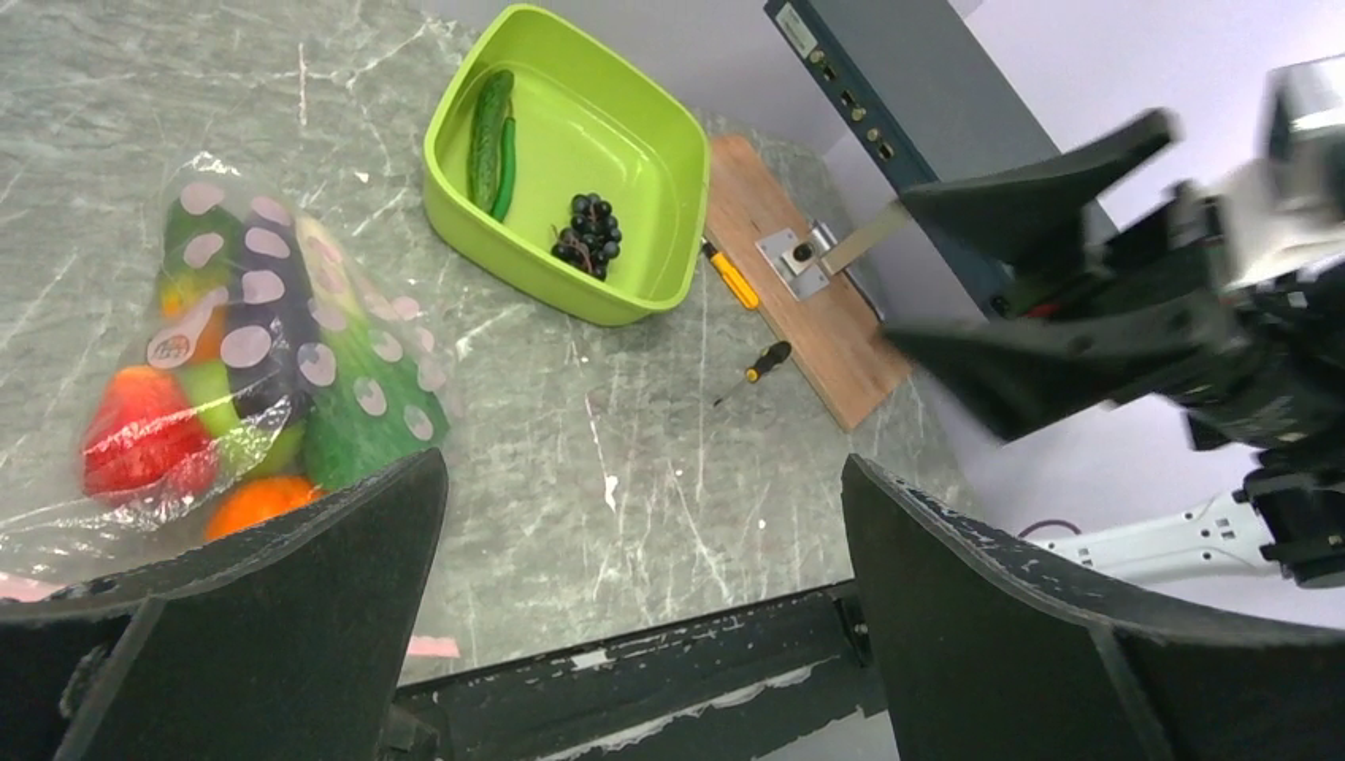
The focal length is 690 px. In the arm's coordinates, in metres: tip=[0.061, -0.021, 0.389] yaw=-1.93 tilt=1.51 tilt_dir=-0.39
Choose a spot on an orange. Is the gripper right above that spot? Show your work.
Orange: at (273, 495)
Spot straight below the gripper: (288, 711)
Error right in the image ≈ -0.052 m
Error up in the image ≈ 0.103 m
Image right, in the arm's axes = (cos(yaw), sin(yaw)) = (cos(-1.93), sin(-1.93)) = (-0.352, -0.936)
Image up, in the arm's axes = (-sin(yaw), cos(yaw)) = (0.936, -0.352)
Move = error right × image right + error up × image up = -0.052 × (-0.352, -0.936) + 0.103 × (0.936, -0.352) = (0.115, 0.012) m
Goal = tip + move = (0.061, -0.021) + (0.115, 0.012) = (0.176, -0.009) m
Distance to move = √(0.115² + 0.012²) = 0.116 m
Lined up (within 0.02 m)? 0.116 ≥ 0.02, so no
